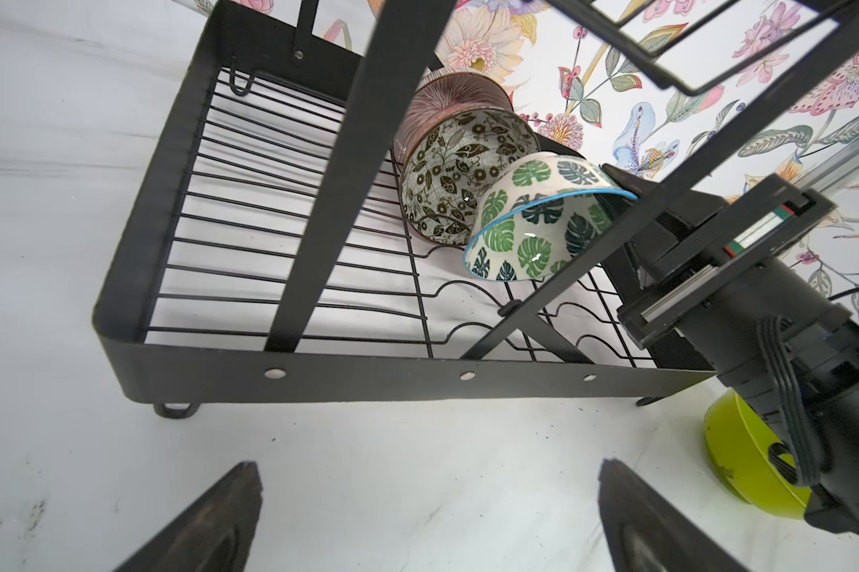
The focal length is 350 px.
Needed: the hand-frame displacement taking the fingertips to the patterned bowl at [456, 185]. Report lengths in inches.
1.1 inches right, then 0.7 inches up, then 10.8 inches forward.
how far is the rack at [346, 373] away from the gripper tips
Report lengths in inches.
~3.4 inches.
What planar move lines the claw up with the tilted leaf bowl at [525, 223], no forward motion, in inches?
3.2 inches right, then 0.0 inches up.
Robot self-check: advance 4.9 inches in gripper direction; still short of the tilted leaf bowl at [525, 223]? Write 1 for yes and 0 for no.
1
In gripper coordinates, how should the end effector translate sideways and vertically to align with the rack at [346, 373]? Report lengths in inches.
1.5 inches left, then 0.9 inches down.
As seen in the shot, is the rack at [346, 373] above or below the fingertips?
Above.
